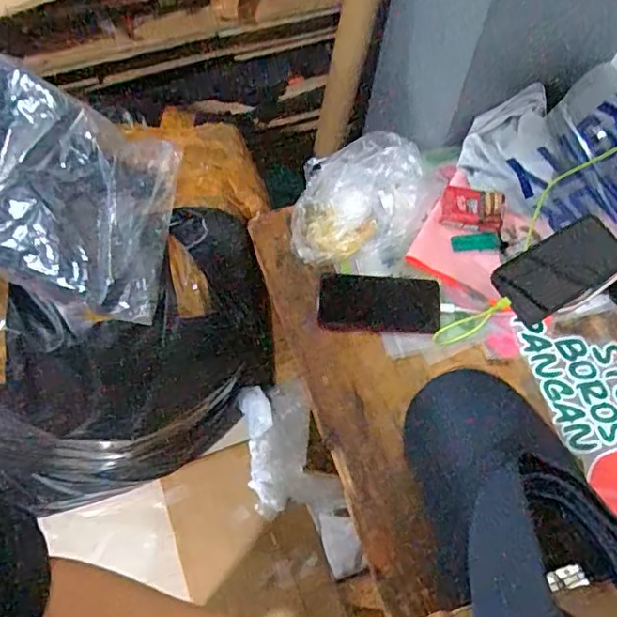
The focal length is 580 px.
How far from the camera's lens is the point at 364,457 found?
0.656 metres

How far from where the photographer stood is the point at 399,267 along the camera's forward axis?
0.766 m

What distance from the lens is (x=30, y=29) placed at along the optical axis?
36.42 inches

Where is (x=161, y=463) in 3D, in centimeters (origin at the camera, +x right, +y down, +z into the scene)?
(-29.2, 30.9, 115.0)

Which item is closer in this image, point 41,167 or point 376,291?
point 41,167

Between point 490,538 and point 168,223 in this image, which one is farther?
point 168,223

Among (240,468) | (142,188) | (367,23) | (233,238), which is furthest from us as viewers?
(240,468)

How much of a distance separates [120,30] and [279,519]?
3.267ft

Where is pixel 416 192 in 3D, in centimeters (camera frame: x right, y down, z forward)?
(13.7, -14.6, 73.0)

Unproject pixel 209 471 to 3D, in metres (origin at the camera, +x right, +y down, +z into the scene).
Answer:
(-0.227, 0.376, 1.327)

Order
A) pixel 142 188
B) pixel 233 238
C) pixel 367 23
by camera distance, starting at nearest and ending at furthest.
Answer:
pixel 142 188 → pixel 233 238 → pixel 367 23

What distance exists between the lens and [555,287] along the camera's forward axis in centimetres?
71.4

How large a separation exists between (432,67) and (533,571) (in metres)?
0.940

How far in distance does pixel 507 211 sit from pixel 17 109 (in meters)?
0.629

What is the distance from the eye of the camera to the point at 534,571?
574 mm

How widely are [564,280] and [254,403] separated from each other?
82.2cm

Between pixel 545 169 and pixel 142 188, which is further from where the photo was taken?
pixel 545 169

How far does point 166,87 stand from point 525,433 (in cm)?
96.1

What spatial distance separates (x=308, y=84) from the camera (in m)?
1.199

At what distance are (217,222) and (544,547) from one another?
0.533 metres

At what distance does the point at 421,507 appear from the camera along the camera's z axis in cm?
62.6

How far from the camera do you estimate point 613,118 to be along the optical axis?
0.781m

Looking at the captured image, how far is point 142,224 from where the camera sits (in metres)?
0.686
